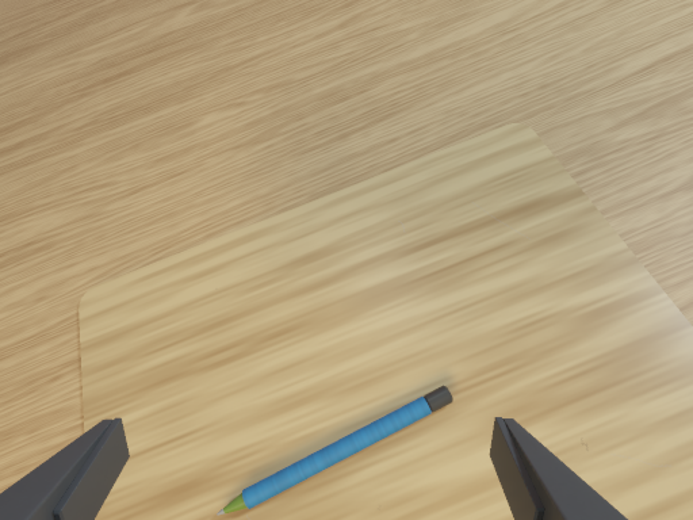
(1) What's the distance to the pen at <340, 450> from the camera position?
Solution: 8.7 inches.
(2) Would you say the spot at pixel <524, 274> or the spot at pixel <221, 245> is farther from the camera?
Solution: The spot at pixel <221, 245>.
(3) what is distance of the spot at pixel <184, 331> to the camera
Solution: 10.9 inches.
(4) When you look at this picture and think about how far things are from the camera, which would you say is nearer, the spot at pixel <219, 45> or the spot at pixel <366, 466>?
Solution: The spot at pixel <366, 466>.
